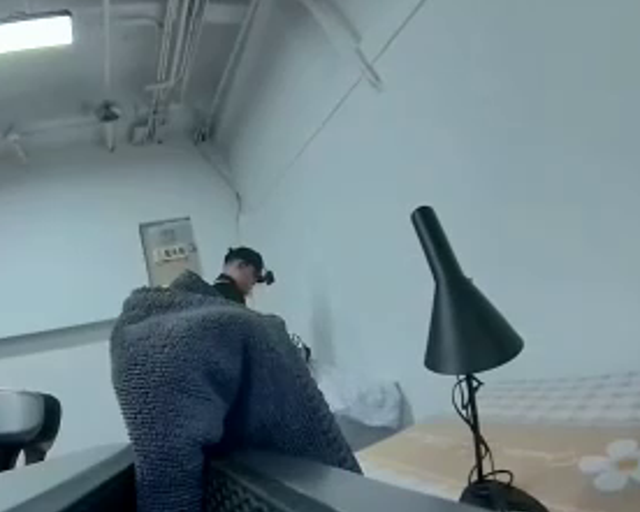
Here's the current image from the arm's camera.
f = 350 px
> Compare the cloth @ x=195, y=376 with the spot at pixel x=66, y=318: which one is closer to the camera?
the cloth @ x=195, y=376
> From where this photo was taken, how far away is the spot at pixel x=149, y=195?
roughly 2.77 metres
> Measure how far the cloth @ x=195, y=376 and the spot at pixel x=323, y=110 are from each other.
roughly 2.03 metres
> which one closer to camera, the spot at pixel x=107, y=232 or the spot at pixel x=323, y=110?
the spot at pixel x=323, y=110
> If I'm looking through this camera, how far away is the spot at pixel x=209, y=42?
roughly 2.35 metres
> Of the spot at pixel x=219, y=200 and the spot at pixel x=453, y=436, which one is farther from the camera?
the spot at pixel x=219, y=200
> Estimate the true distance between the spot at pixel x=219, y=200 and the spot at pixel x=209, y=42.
roughly 1.34 metres
